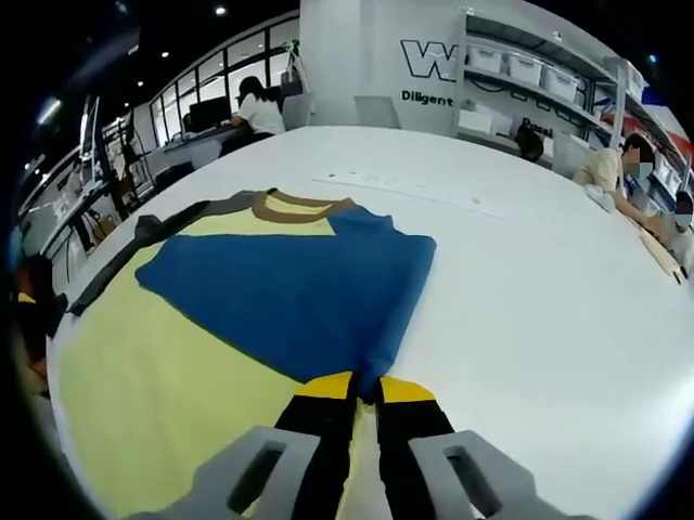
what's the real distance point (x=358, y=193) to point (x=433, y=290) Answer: 179 mm
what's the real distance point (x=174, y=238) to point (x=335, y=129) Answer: 733 mm
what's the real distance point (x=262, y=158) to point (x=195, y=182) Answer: 174 mm
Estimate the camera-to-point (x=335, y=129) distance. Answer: 738 mm
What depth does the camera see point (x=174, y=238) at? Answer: 216 mm
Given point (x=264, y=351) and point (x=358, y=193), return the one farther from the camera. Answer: point (x=358, y=193)
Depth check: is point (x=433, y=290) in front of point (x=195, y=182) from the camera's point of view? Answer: yes
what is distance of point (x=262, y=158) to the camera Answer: 464 mm
